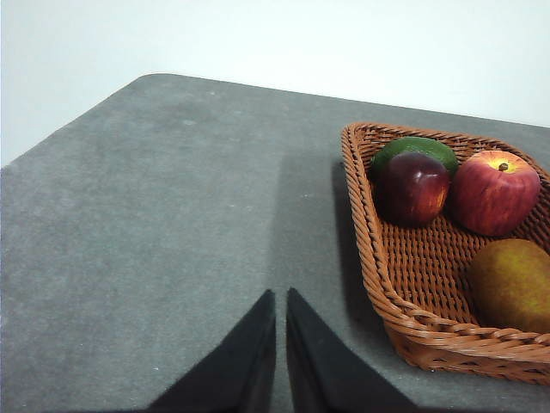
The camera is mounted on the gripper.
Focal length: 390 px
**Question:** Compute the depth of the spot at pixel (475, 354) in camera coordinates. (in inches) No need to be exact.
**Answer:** Along the camera's viewing axis, the spot at pixel (475, 354) is 8 inches out.

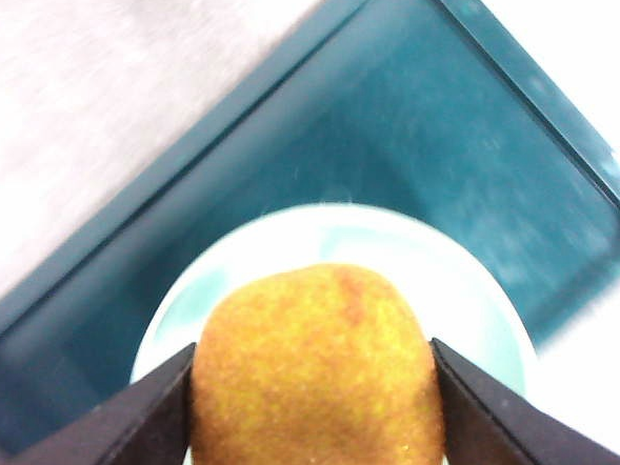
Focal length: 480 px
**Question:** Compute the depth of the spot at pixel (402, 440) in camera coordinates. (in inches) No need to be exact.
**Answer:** Along the camera's viewing axis, the spot at pixel (402, 440) is 4 inches out.

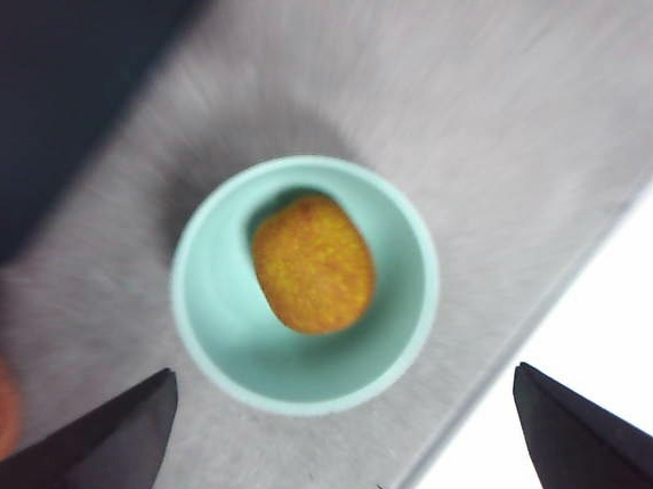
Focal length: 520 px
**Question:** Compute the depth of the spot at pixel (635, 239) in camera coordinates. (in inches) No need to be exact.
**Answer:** Along the camera's viewing axis, the spot at pixel (635, 239) is 12 inches out.

